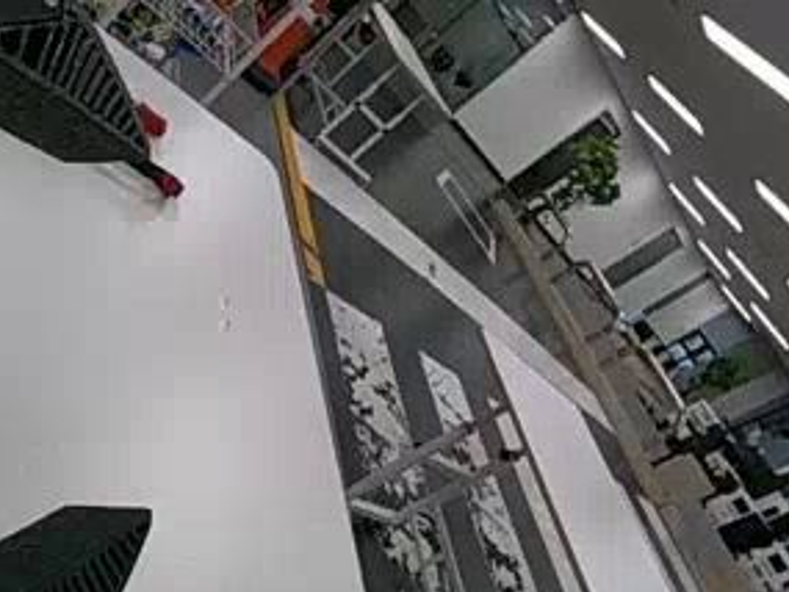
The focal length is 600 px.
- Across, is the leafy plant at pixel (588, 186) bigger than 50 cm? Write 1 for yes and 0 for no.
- 1
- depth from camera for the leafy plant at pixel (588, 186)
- 762.7 cm from the camera.
